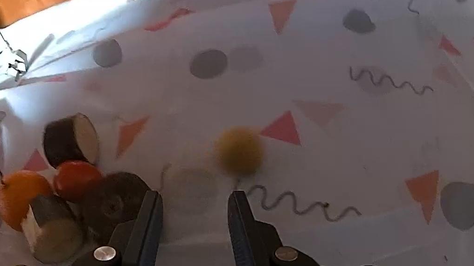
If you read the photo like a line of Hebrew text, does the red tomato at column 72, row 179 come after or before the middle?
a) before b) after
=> b)
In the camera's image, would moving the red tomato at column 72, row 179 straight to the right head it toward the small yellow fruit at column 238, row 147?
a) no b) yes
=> b)
